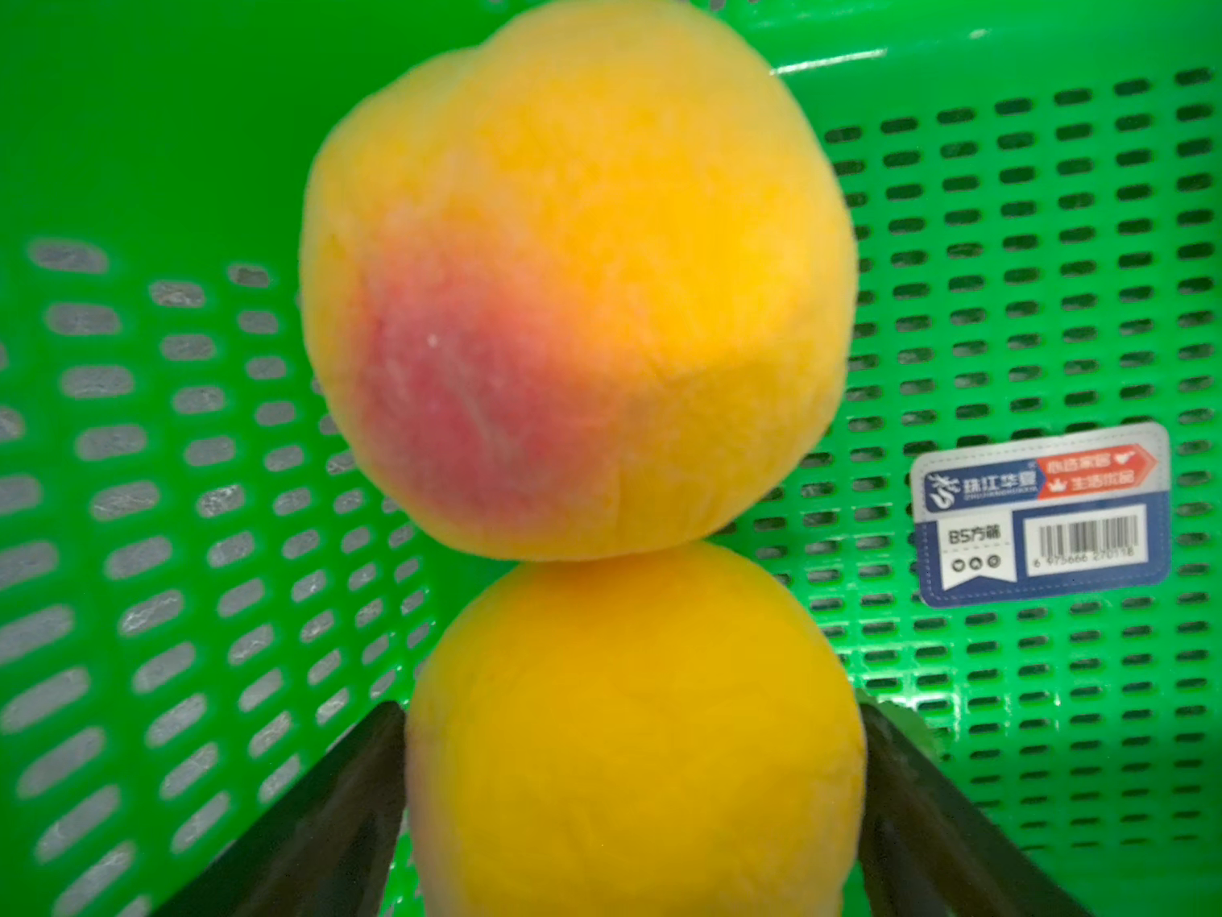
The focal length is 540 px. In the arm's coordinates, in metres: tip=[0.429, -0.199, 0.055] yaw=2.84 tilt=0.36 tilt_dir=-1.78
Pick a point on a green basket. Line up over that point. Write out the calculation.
Green basket: at (138, 592)
Going straight down, the gripper lands at: (619, 628)
Gap right in the picture: about -0.060 m
Gap up in the picture: about 0.034 m
Picture right, in the arm's axes = (cos(yaw), sin(yaw)) = (cos(2.84), sin(2.84)) = (-0.955, 0.297)
Picture up, in the arm's axes = (-sin(yaw), cos(yaw)) = (-0.297, -0.955)
Move = gap right * picture right + gap up * picture up = -0.060 * (-0.955, 0.297) + 0.034 * (-0.297, -0.955) = (0.047, -0.050) m
Target = tip + move = (0.429, -0.199) + (0.047, -0.050) = (0.476, -0.249) m
Length of the move = sqrt(0.047^2 + (-0.050)^2) = 0.069 m
Lined up before moving (within 0.02 m)? 0.069 >= 0.02, so no
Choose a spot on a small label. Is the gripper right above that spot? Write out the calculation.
Small label: at (1041, 519)
Going straight down, the gripper lands at: (619, 628)
Gap right in the picture: about 0.096 m
Gap up in the picture: about 0.028 m
Picture right, in the arm's axes = (cos(yaw), sin(yaw)) = (cos(2.84), sin(2.84)) = (-0.955, 0.297)
Picture up, in the arm's axes = (-sin(yaw), cos(yaw)) = (-0.297, -0.955)
Move = gap right * picture right + gap up * picture up = 0.096 * (-0.955, 0.297) + 0.028 * (-0.297, -0.955) = (-0.100, 0.002) m
Target = tip + move = (0.429, -0.199) + (-0.100, 0.002) = (0.329, -0.197) m
Length of the move = sqrt((-0.100)^2 + 0.002^2) = 0.100 m
Lined up (within 0.02 m)? 0.100 >= 0.02, so no
